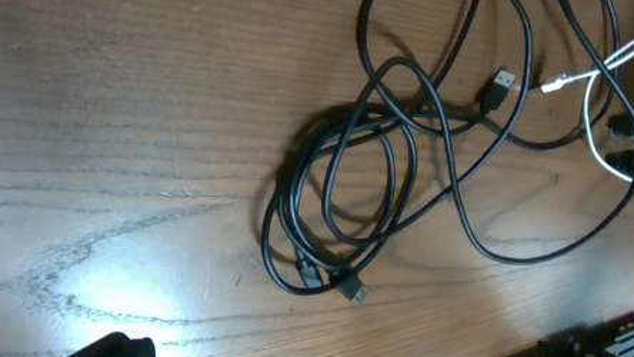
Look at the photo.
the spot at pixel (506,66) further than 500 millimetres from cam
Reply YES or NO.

NO.

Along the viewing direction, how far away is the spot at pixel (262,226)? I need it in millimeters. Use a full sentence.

Along the camera's viewing axis, the spot at pixel (262,226) is 271 millimetres out.

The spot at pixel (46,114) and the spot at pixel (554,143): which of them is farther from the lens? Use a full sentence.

Of the spot at pixel (46,114) and the spot at pixel (554,143), the one with the larger depth is the spot at pixel (554,143).

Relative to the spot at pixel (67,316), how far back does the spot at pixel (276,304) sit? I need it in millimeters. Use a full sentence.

Along the optical axis, the spot at pixel (276,304) lies beyond the spot at pixel (67,316) by 59 millimetres.

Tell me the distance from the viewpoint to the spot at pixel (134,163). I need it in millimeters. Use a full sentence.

The distance from the camera to the spot at pixel (134,163) comes out to 231 millimetres.

